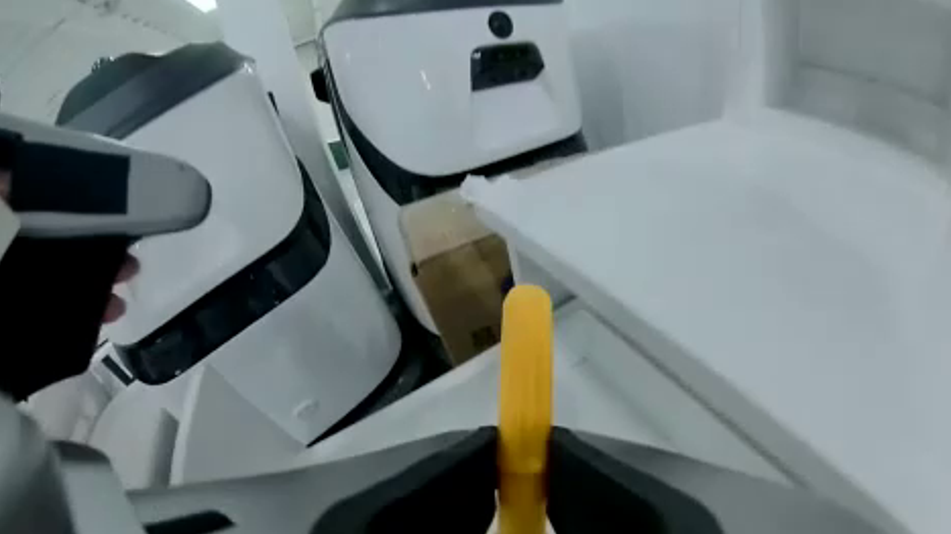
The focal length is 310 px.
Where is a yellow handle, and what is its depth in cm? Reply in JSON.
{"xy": [520, 496], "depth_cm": 9.6}
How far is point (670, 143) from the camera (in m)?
0.266
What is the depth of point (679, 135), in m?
0.288
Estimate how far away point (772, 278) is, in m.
0.115
